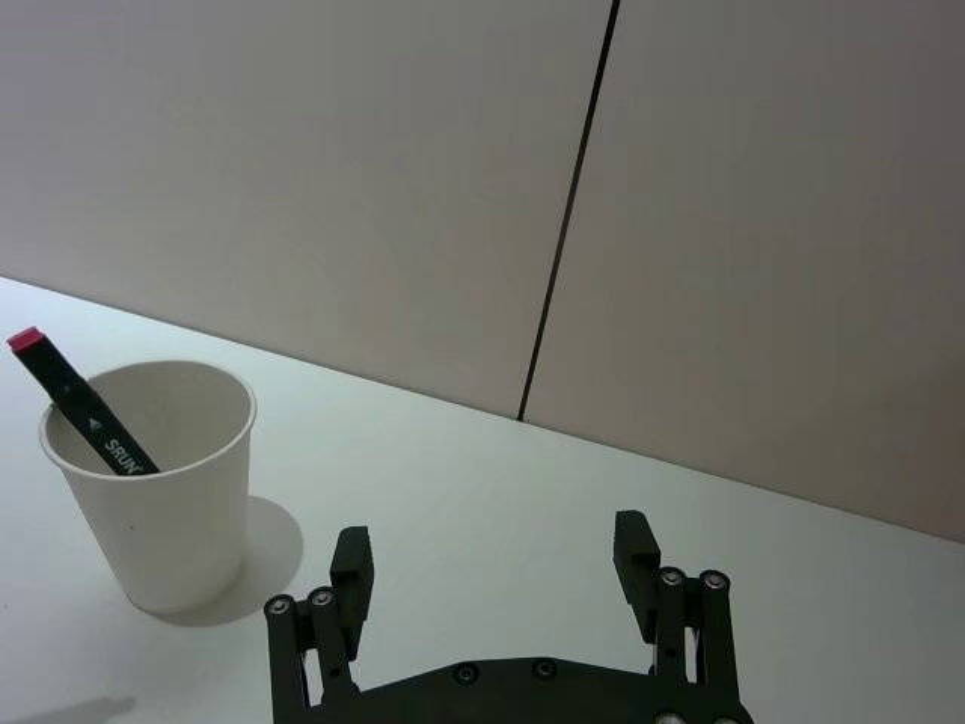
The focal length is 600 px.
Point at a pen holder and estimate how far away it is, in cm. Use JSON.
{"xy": [153, 483], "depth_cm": 24.2}
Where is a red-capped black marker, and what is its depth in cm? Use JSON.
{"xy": [80, 404], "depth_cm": 25.8}
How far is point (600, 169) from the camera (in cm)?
37.7
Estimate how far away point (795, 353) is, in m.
0.404
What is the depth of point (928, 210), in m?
0.337
